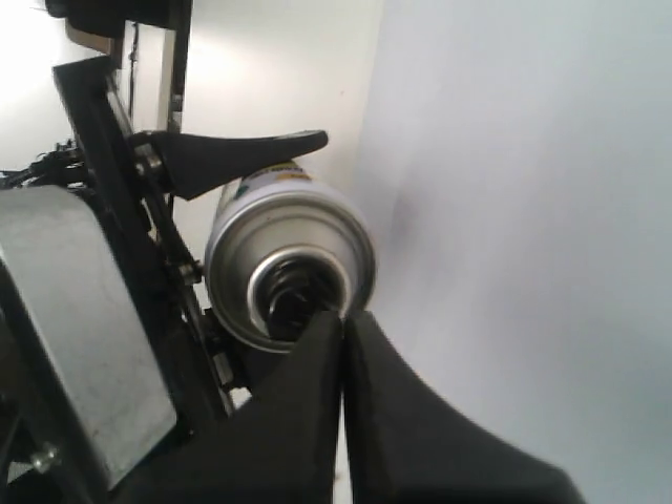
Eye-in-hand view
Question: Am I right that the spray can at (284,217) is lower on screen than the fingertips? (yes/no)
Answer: No

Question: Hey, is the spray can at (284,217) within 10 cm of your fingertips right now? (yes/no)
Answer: Yes

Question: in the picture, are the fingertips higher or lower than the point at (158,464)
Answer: Higher

